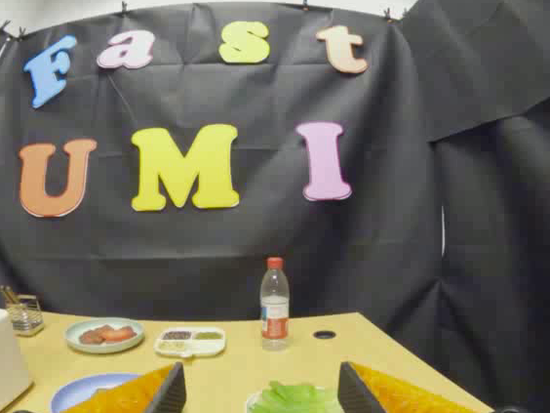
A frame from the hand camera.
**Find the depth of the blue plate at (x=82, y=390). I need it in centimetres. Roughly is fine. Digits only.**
35

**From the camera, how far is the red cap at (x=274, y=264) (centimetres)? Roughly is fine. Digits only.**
64

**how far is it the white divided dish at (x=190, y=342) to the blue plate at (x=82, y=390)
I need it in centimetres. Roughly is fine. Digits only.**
31

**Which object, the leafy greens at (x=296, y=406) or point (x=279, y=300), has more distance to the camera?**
point (x=279, y=300)

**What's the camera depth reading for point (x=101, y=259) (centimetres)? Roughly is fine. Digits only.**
91

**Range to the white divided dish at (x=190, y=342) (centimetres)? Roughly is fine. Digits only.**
63

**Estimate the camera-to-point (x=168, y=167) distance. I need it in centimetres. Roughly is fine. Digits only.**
98

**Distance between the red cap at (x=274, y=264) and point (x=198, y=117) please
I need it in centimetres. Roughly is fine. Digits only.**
66

